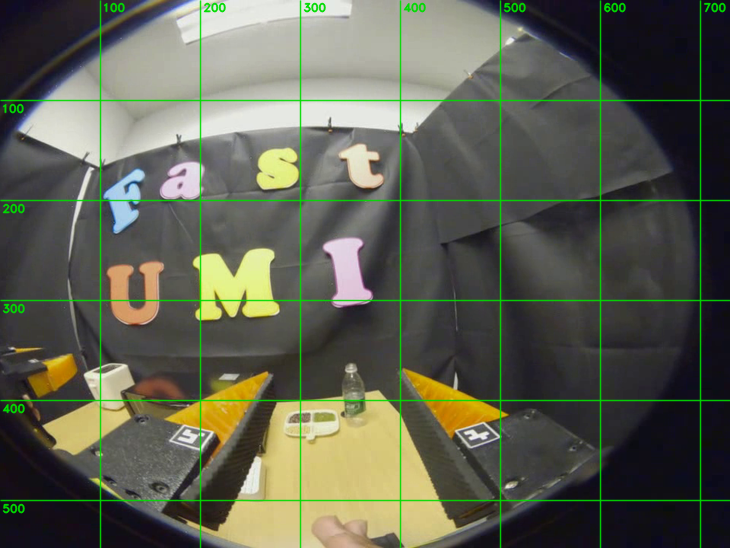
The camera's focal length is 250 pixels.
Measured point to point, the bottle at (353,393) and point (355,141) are 1227 mm apart.
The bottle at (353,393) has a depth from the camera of 598 mm.
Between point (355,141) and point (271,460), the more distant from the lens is point (355,141).
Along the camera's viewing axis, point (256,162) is 940 mm out.
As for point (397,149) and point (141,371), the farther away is point (397,149).
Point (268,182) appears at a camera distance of 945 mm.
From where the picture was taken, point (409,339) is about 999 mm away.
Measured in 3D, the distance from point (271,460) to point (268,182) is 1135 mm.
